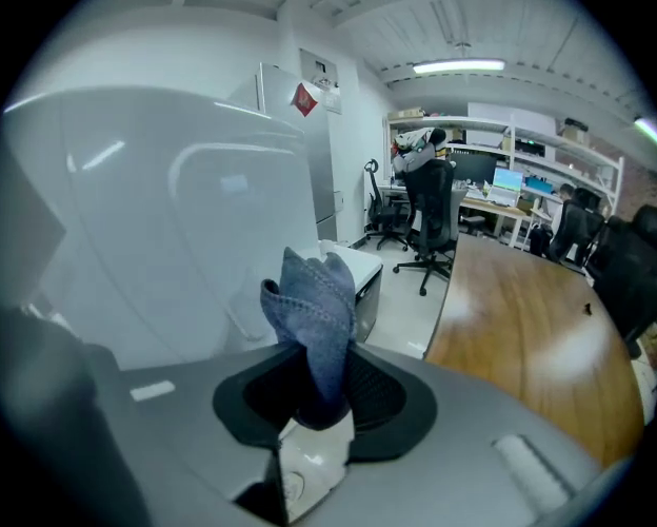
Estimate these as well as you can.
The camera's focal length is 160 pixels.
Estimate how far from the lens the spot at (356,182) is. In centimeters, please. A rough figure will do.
approximately 175 centimeters

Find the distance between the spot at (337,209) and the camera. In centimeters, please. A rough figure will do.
approximately 157 centimeters

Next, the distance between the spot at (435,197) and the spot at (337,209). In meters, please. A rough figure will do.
approximately 0.91 meters

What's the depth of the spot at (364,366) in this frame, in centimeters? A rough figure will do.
approximately 8 centimeters

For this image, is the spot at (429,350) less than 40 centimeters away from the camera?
yes

